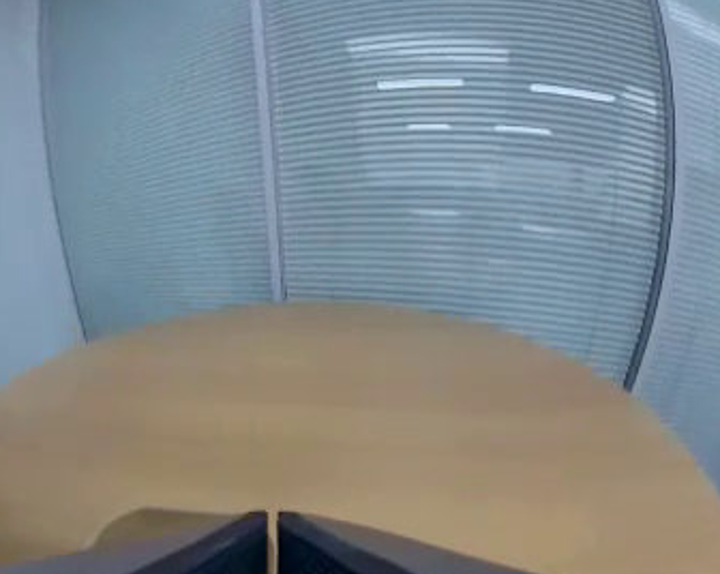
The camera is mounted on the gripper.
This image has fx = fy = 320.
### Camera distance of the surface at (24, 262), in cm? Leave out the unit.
96.8

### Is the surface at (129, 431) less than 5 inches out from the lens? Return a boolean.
False

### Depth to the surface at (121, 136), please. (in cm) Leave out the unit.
95.3

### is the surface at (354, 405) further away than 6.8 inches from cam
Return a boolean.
True

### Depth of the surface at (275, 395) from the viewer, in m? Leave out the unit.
0.379

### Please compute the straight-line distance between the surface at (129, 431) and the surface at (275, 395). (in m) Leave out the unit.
0.183

